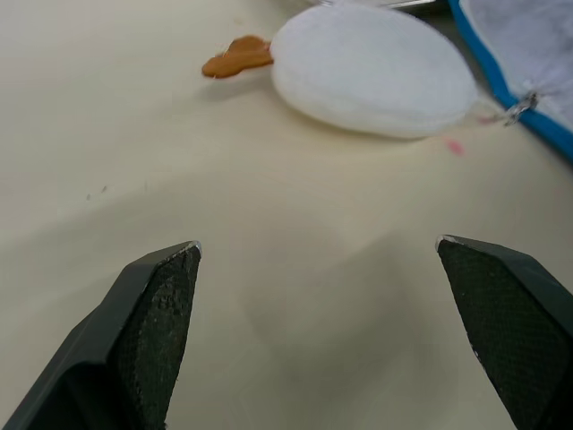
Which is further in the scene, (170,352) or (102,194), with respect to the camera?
(102,194)

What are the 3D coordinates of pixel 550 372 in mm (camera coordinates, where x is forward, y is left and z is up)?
(60, -45, -27)

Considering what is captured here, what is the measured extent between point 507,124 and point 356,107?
3.17 inches

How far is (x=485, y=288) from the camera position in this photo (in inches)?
3.11

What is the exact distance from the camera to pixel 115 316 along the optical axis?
0.061 m

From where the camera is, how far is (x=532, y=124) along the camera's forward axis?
0.548ft

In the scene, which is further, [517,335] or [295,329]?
[295,329]

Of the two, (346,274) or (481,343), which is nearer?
(481,343)

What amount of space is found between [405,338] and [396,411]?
0.066 feet

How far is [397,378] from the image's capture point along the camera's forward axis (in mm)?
93

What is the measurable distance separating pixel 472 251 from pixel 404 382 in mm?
38

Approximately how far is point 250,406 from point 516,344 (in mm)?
62

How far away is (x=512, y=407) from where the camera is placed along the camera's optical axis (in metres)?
0.070

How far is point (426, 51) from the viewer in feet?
0.512

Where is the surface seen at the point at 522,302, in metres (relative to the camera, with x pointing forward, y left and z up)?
(0.067, -0.045, -0.017)

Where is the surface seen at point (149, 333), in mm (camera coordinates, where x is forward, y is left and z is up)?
(66, 26, -22)

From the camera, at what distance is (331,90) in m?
0.139

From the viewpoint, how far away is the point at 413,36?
0.158 meters

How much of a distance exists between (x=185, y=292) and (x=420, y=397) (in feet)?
0.208

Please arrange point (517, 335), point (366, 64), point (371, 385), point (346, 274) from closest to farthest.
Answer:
point (517, 335) < point (371, 385) < point (346, 274) < point (366, 64)

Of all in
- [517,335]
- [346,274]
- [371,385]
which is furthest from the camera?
[346,274]

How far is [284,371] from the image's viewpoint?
0.098 meters

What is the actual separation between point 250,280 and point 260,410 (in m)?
0.038
